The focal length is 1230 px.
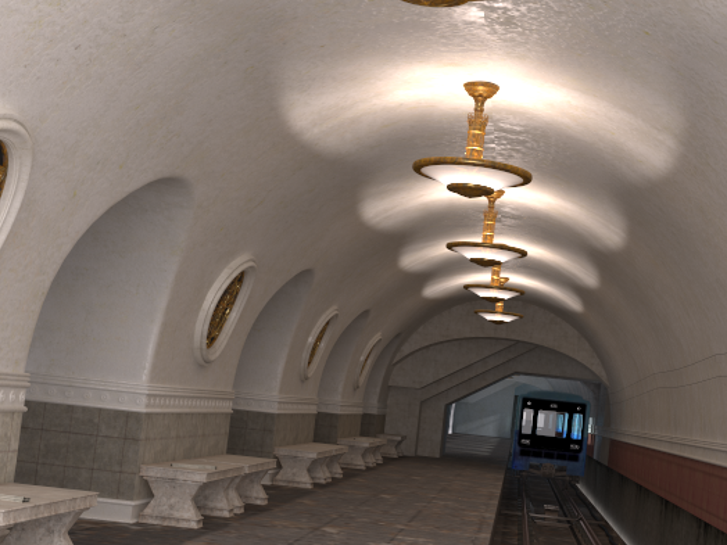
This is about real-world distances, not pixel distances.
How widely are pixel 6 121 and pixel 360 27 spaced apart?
2.86 metres

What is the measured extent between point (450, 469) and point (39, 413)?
15824 mm

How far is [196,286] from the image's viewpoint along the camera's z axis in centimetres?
1173

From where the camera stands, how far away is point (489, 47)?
30.4 ft

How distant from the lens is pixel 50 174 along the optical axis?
776 centimetres

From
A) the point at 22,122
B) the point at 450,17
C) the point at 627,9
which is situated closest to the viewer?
the point at 22,122

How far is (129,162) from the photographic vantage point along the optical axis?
870 cm

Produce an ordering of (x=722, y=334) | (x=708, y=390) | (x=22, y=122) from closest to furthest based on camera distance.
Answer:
(x=22, y=122) < (x=722, y=334) < (x=708, y=390)

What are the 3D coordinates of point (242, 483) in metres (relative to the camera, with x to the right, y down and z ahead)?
(-1.36, 2.38, 13.94)

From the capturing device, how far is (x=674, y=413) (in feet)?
57.2

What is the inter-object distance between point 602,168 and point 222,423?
5.18 metres

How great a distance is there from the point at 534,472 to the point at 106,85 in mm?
30779

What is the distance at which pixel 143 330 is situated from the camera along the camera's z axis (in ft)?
36.5

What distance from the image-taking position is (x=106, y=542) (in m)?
9.52

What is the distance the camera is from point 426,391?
1217 inches

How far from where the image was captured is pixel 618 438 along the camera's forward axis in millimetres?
26763

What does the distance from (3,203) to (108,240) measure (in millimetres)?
3614

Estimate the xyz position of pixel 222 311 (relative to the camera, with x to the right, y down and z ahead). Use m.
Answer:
(-1.43, 0.40, 12.77)

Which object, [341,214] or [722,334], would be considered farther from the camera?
[341,214]

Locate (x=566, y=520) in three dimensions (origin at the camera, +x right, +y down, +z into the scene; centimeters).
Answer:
(491, 601, 2932)

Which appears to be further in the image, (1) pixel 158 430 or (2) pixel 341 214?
(2) pixel 341 214

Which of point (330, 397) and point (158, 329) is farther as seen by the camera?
point (330, 397)

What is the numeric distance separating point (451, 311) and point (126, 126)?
21571 mm
